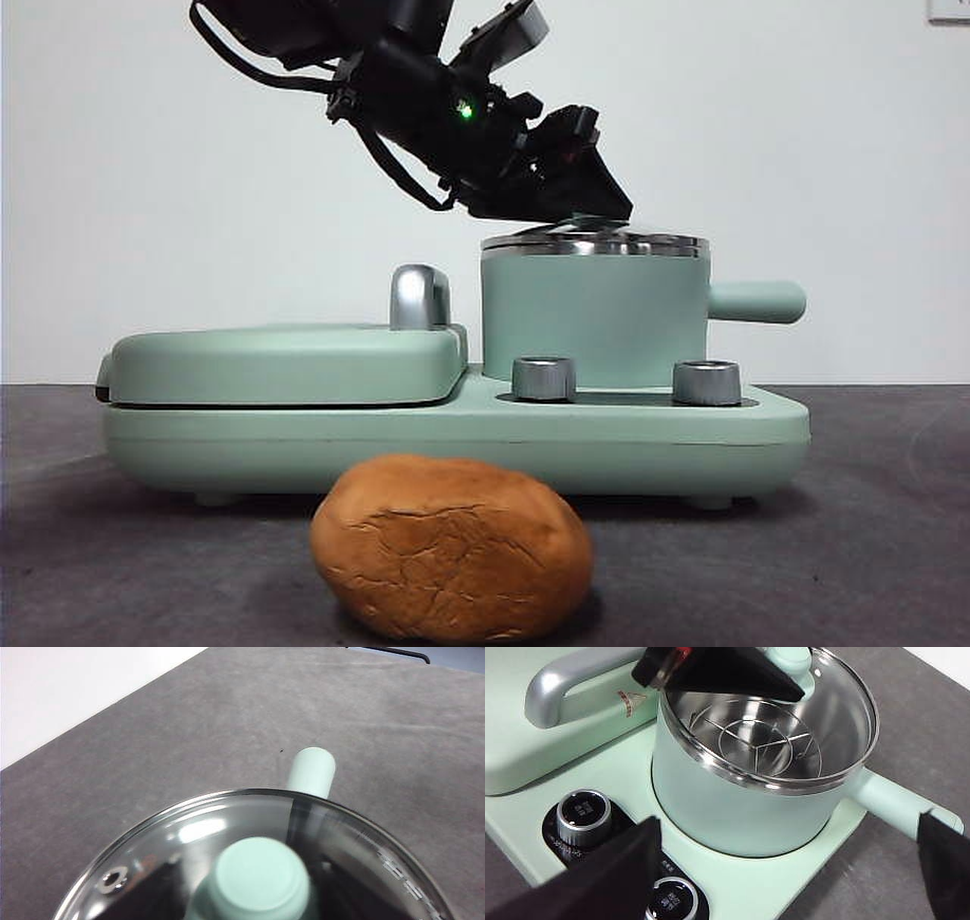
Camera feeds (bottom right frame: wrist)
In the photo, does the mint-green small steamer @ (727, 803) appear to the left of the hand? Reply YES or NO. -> YES.
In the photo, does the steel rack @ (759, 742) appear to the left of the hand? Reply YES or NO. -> YES.
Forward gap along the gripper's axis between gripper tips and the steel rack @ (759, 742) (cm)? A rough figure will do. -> Around 26 cm.
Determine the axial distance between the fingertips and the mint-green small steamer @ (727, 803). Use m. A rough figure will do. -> Around 0.16 m.
